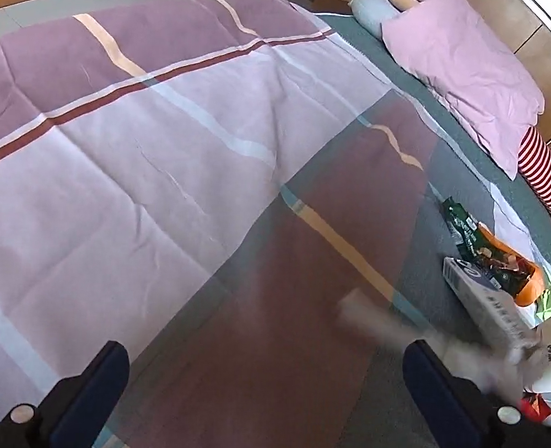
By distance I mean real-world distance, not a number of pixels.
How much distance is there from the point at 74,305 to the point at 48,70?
19.2 cm

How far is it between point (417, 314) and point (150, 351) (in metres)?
0.211

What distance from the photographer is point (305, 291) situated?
0.216 m

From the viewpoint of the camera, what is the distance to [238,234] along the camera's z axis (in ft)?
0.701

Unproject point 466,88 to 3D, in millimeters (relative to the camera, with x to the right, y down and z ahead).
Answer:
(455, -331, 668)

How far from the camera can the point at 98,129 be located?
20.5 cm

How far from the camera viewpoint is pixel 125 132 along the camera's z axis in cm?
21.4

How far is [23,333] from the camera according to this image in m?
0.122

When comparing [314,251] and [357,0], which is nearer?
[314,251]

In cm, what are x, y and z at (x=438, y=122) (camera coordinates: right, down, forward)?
(32.0, -20.5, 59.2)

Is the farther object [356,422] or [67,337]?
[356,422]

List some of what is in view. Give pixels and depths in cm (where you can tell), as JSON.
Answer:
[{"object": "pink pillow", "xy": [460, 60], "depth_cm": 67.6}, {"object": "orange wrapper", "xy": [526, 281], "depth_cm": 29.3}, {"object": "white carton", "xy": [493, 305], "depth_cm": 26.6}, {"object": "grey-green sheet", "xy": [409, 81], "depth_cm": 65.5}, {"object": "green snack bag", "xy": [465, 225], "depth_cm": 34.6}, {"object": "red packet", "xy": [537, 405]}]

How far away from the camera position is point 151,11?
302 mm

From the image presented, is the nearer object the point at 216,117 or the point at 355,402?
the point at 355,402

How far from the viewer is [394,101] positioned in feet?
1.660

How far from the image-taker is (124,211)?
0.602 ft

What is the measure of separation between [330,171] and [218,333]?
0.612ft

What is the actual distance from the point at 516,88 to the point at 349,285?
2.979 feet
